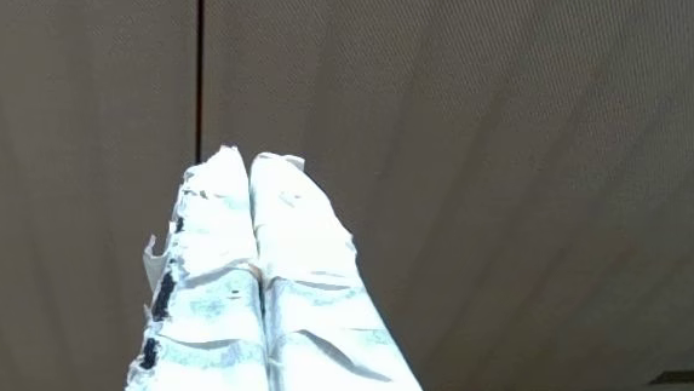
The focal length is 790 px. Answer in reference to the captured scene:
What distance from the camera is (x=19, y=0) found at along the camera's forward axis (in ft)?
1.02

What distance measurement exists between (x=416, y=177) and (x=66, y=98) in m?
0.20

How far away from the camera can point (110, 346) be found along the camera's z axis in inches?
22.85

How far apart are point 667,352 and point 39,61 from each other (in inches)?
23.85

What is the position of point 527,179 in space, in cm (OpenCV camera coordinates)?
(10.0, -0.8, 48.3)

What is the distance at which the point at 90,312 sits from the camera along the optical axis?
53.3cm

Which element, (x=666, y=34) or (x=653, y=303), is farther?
(x=653, y=303)

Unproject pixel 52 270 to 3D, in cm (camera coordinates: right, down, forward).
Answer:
(-18.9, 4.8, 48.1)

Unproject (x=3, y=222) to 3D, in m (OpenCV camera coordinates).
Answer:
(-0.200, 0.015, 0.432)

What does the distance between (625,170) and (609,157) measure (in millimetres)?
20

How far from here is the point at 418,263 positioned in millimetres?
544

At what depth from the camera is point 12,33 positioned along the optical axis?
1.063 feet

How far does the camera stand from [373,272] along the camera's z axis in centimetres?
54.9

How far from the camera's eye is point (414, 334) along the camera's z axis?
641 mm

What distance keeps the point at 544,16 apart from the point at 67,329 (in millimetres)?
380

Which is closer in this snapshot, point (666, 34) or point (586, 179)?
point (666, 34)

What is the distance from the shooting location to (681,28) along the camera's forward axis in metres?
0.40

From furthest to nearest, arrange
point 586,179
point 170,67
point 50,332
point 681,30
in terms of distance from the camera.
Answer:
point 50,332
point 586,179
point 681,30
point 170,67

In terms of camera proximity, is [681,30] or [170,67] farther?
[681,30]

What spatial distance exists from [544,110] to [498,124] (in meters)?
0.02

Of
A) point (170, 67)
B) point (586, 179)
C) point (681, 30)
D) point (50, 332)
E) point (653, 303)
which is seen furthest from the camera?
point (653, 303)

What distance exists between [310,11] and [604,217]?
27.1 cm

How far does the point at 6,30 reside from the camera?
0.32 meters
